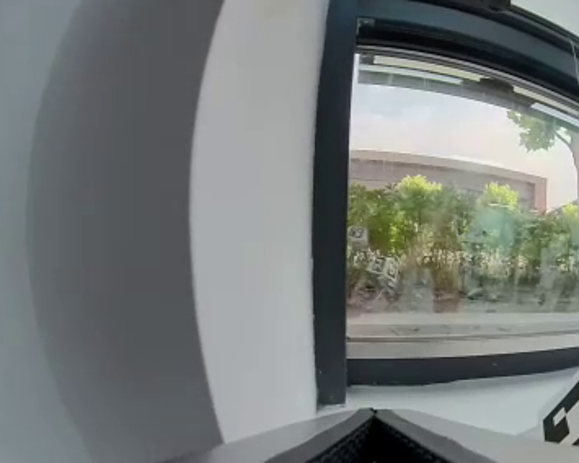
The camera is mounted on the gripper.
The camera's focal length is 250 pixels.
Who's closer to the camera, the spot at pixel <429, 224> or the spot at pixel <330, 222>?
The spot at pixel <330, 222>
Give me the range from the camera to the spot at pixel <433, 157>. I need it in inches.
16.4 inches
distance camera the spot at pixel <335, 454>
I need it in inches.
2.3 inches
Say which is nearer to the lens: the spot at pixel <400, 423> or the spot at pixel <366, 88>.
The spot at pixel <400, 423>
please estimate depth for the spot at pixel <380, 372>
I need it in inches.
13.0 inches
